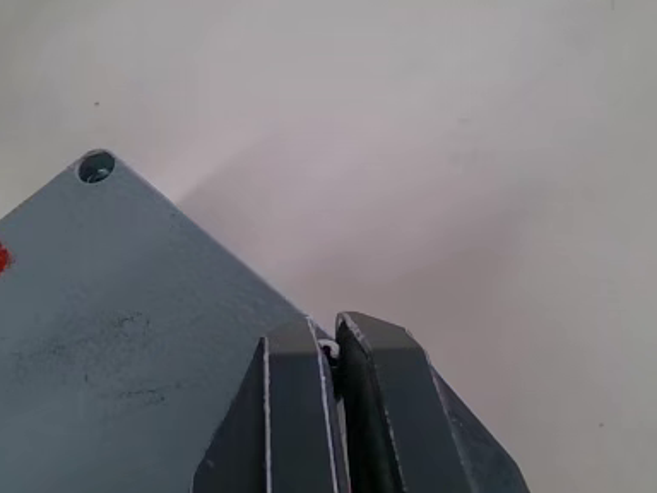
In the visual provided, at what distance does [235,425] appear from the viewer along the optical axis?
3.12 inches

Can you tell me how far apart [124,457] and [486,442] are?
2.23 inches

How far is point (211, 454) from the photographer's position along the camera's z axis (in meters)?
0.076

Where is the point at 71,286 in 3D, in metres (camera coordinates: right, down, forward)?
(-0.046, 0.007, 0.116)

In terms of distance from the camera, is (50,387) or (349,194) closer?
(50,387)

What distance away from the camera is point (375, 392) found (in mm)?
75

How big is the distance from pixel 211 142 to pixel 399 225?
63 millimetres

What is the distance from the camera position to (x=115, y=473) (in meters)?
0.097

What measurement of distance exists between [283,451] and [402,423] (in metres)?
0.013

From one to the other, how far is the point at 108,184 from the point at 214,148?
7.0 centimetres

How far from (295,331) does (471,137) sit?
0.109 m

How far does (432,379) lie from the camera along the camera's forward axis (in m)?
0.078

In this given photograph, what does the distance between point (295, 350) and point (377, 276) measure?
0.080 meters

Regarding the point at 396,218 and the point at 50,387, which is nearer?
the point at 50,387

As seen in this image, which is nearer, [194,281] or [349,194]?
[194,281]

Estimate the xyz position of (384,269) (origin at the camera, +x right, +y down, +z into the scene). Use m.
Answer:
(0.014, 0.006, 0.169)

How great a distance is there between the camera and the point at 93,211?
0.415 ft

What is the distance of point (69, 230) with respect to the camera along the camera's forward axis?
0.124 metres

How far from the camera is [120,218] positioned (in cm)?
12.6

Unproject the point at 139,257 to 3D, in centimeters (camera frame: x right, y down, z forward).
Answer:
(-3.4, 0.2, 11.9)

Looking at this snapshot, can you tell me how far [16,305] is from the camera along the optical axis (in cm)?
11.4
